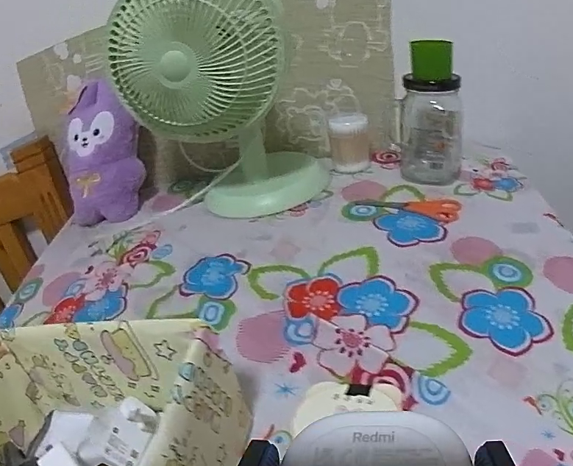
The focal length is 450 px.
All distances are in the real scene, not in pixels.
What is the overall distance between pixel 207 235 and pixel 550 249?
39.2 cm

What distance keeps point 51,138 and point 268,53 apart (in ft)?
1.537

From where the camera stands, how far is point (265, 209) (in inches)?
22.23

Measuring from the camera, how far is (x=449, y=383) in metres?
0.293

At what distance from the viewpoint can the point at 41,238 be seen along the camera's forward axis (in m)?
0.795

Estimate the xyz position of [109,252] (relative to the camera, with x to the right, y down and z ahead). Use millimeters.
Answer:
(-237, 15, 576)

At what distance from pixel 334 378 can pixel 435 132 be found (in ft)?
1.144

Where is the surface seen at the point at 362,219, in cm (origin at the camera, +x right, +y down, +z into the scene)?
(8.6, -1.6, 51.4)

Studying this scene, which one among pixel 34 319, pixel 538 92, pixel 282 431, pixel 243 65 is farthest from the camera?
pixel 538 92

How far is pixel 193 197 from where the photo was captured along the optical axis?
0.630m

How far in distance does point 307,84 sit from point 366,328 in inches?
16.80

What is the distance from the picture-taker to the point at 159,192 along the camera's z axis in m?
0.712

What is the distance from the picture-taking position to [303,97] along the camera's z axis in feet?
2.190

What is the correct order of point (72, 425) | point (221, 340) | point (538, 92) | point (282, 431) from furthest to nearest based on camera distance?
point (538, 92) → point (221, 340) → point (72, 425) → point (282, 431)

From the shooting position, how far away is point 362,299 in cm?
39.3

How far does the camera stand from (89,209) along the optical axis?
64.4 centimetres

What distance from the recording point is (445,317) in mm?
353

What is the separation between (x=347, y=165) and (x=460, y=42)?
256mm

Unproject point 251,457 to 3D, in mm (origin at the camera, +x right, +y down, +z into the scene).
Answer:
(-10, 54, 102)

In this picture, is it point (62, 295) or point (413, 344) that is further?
point (62, 295)

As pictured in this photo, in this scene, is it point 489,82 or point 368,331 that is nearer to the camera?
point 368,331

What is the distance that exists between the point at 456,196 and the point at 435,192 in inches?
1.13

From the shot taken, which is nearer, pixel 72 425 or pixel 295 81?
pixel 72 425
